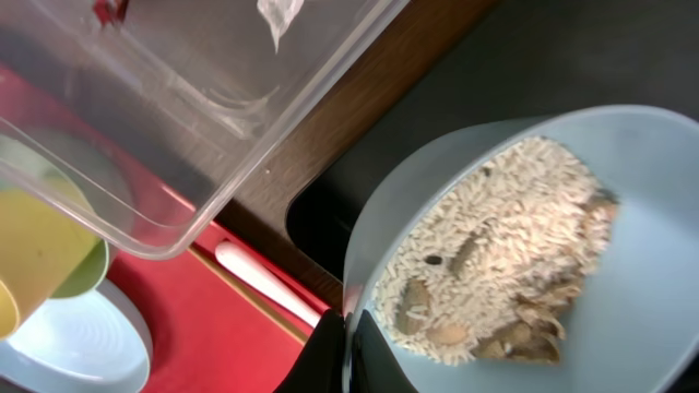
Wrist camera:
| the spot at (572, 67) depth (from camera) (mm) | 185 |
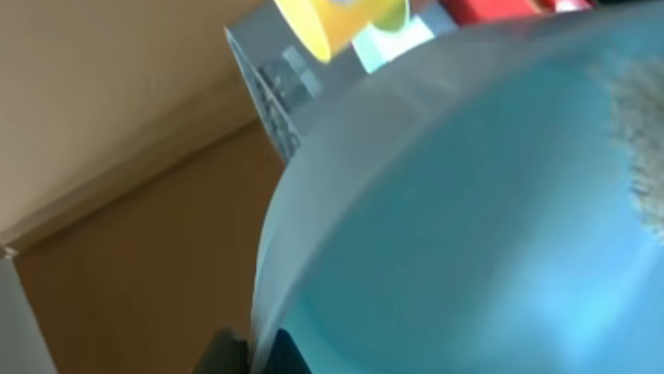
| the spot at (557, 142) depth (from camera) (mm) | 129 |
